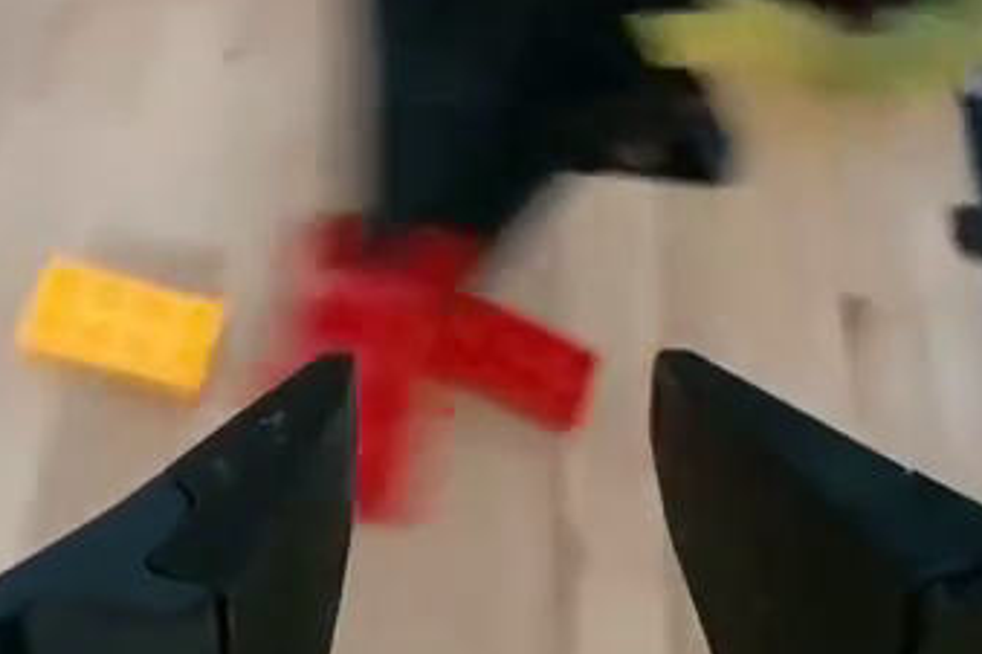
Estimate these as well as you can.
Were the yellow block near [108, 322] swapped with the red block near [508, 360], would the yellow block near [108, 322] move toward the left side of the frame? -> no
Viewed from the camera, which direction does the red block near [508, 360] move if it trades places with the yellow block near [108, 322]: left or right? -> left
